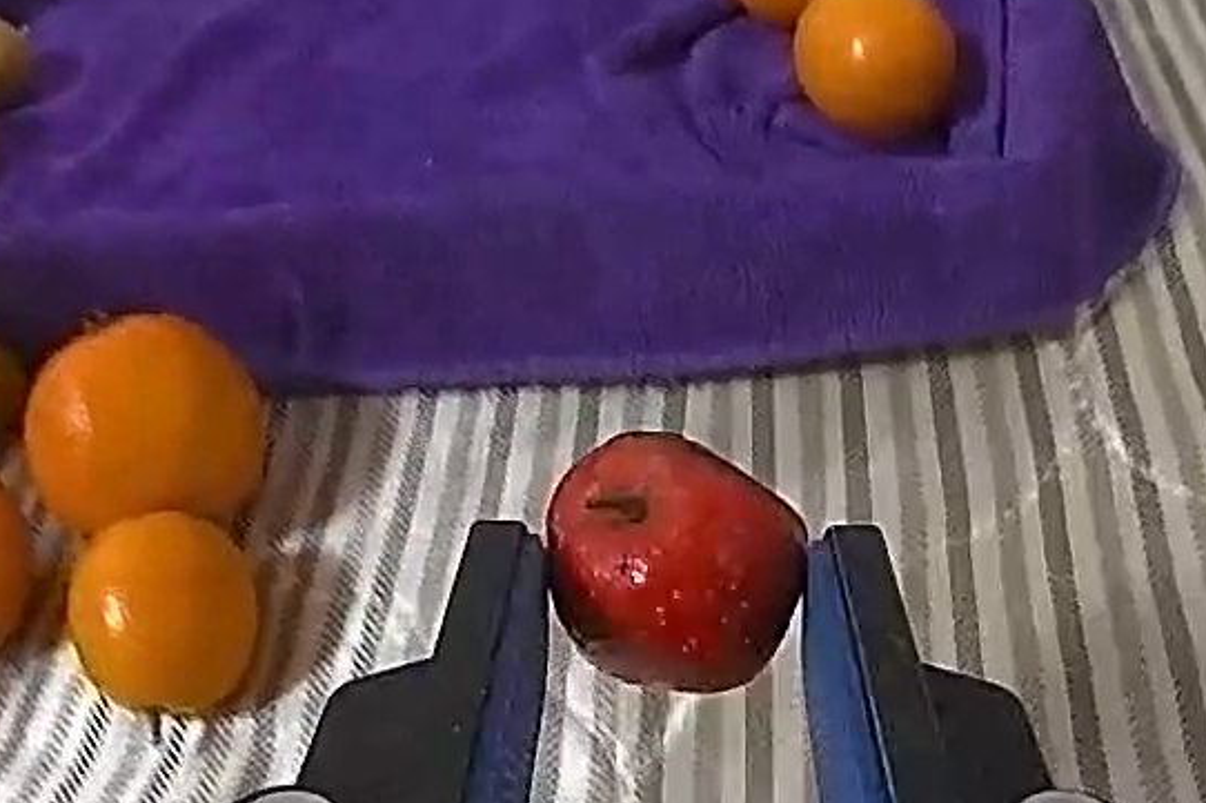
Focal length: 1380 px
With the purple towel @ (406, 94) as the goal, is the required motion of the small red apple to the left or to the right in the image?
left
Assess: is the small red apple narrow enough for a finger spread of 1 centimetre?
No.
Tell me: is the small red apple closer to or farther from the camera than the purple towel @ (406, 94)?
closer
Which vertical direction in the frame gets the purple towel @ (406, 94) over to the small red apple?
down
